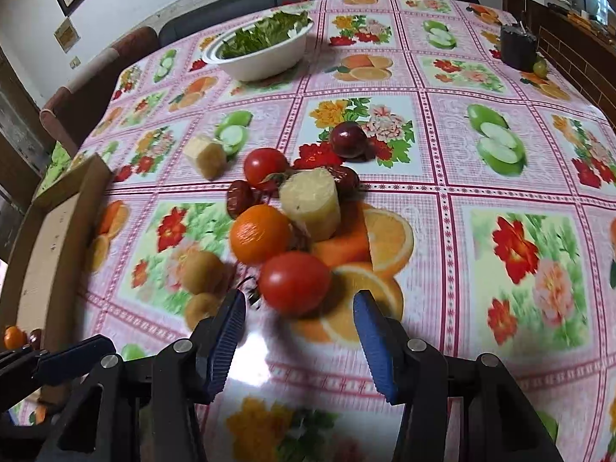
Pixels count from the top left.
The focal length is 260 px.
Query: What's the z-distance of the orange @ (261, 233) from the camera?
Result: About 13.3 cm
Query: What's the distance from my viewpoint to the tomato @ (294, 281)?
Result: About 11.7 cm
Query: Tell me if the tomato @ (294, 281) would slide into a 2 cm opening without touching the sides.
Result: No
